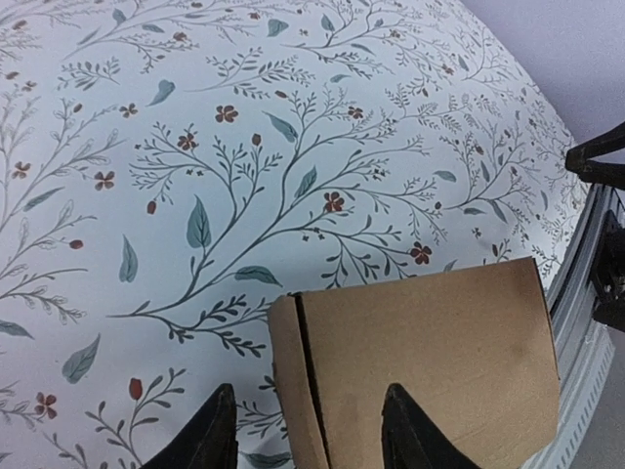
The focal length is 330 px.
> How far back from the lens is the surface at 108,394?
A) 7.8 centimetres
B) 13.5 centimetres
B) 13.5 centimetres
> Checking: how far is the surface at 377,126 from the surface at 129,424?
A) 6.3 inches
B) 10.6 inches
B) 10.6 inches
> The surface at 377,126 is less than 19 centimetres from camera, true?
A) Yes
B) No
B) No
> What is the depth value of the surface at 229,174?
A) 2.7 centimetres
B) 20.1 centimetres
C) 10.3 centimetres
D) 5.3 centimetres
B) 20.1 centimetres
